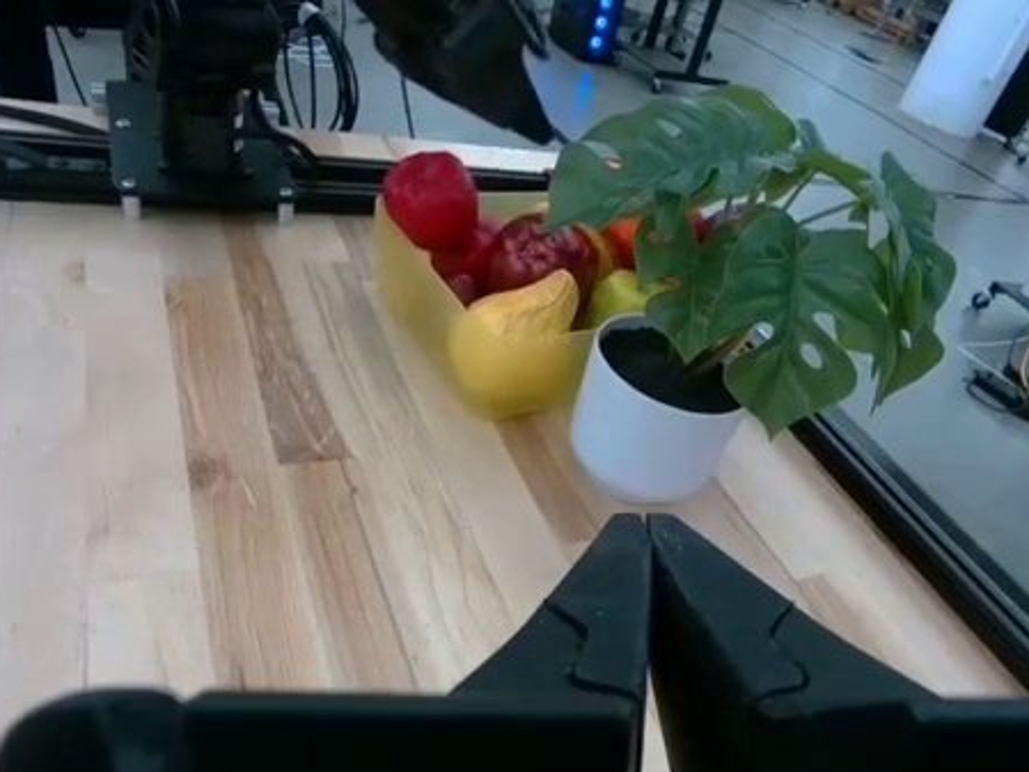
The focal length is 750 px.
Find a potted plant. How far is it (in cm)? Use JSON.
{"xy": [830, 278], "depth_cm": 32.3}
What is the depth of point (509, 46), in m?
0.401
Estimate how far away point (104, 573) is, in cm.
32.3
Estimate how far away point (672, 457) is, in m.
0.414
